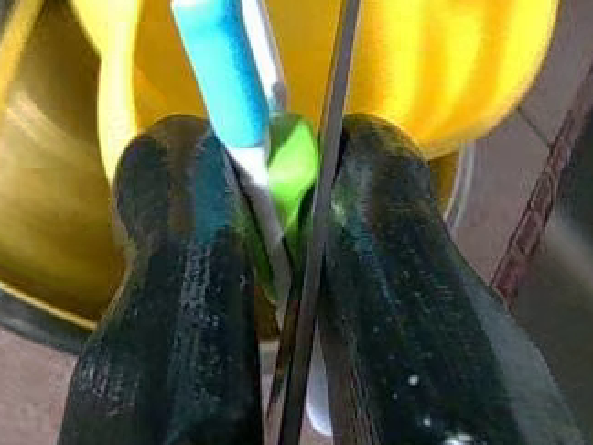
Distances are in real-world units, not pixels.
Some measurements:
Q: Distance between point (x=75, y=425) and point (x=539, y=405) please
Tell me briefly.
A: The 3D distance between point (x=75, y=425) and point (x=539, y=405) comes to 38 millimetres.
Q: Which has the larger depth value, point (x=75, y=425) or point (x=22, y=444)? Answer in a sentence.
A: Of the two, point (x=75, y=425) and point (x=22, y=444), the farther is point (x=22, y=444).
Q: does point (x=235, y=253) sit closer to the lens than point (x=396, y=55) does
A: Yes
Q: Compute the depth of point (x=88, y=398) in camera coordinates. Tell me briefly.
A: Point (x=88, y=398) lies at roughly 64 millimetres from the camera.
